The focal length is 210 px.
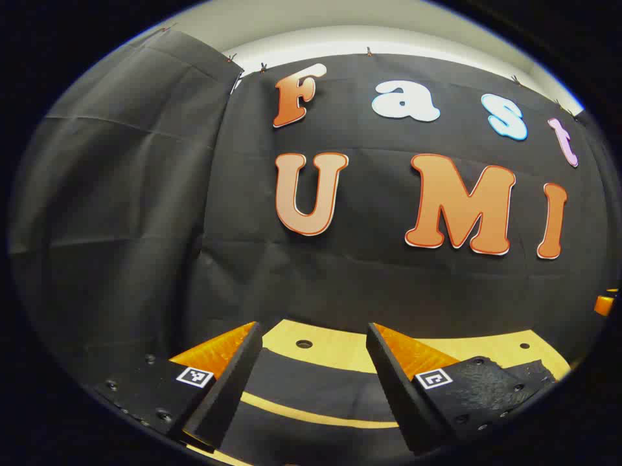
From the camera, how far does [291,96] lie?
70.7 centimetres

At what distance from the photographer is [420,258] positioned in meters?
0.56

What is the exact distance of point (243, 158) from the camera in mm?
783

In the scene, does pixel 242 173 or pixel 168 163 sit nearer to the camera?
pixel 168 163

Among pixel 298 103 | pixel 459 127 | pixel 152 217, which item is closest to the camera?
pixel 459 127

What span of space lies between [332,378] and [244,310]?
526mm

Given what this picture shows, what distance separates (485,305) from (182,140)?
51.33 inches

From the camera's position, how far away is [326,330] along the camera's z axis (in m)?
0.72

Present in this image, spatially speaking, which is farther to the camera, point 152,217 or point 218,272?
point 218,272

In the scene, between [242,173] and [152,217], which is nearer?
[152,217]

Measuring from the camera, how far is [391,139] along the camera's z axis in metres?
0.56

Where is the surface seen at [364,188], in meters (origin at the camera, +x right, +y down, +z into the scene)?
(0.165, -0.160, 0.615)

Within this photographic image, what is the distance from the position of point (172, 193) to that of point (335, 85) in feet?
2.57

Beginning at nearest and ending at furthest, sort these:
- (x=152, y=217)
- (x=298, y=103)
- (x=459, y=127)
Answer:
(x=459, y=127), (x=152, y=217), (x=298, y=103)

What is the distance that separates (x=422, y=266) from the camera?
55.9cm

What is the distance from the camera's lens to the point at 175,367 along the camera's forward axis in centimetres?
6.3

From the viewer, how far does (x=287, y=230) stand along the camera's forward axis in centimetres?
78.8

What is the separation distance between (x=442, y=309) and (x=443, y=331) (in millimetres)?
114

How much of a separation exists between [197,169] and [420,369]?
0.90m

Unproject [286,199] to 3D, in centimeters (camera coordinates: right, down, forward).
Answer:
(-9.4, -14.2, 76.4)

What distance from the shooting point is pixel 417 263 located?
565 millimetres

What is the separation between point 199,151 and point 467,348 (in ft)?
4.28

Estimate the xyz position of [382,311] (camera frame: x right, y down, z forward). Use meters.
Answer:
(0.246, 0.308, 0.637)
